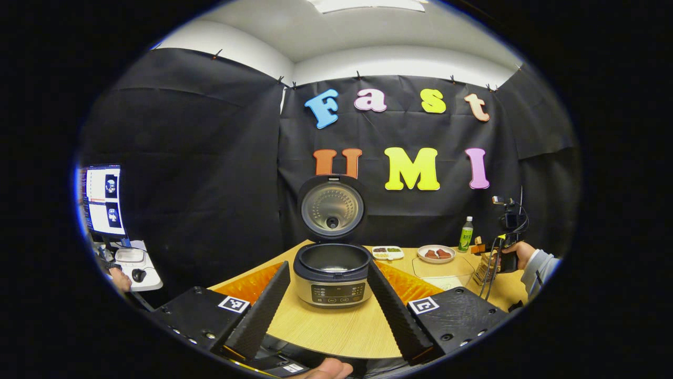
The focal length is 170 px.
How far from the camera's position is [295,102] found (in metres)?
1.145

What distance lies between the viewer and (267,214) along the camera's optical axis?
1.046m

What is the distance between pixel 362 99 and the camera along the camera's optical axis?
1019 millimetres

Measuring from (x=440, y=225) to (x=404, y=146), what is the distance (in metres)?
0.614

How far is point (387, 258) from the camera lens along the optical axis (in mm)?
671

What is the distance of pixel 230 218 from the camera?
81.9cm

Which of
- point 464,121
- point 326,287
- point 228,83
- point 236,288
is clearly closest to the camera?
point 236,288

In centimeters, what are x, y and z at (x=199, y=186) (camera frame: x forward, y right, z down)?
(66.2, -72.0, -2.5)

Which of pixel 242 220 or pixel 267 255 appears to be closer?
pixel 242 220

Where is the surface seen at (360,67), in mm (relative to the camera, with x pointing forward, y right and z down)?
(1037, 218, -1201)

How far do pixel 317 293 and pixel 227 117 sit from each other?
1067 millimetres

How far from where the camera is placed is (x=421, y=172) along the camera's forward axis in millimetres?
932

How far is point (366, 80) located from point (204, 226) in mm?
1552

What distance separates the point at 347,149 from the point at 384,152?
0.238 m

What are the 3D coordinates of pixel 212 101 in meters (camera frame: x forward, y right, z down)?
(0.622, -0.712, -0.586)

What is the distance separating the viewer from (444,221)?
0.862m

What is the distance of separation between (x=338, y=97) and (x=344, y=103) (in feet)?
0.303

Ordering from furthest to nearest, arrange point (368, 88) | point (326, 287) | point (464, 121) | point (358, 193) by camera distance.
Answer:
point (368, 88) > point (464, 121) > point (358, 193) > point (326, 287)

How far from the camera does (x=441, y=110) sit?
0.858 meters

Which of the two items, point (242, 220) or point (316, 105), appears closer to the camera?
point (242, 220)

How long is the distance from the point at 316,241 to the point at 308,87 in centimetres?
131.2

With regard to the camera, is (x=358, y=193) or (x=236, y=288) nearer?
(x=236, y=288)

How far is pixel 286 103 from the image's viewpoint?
1135mm
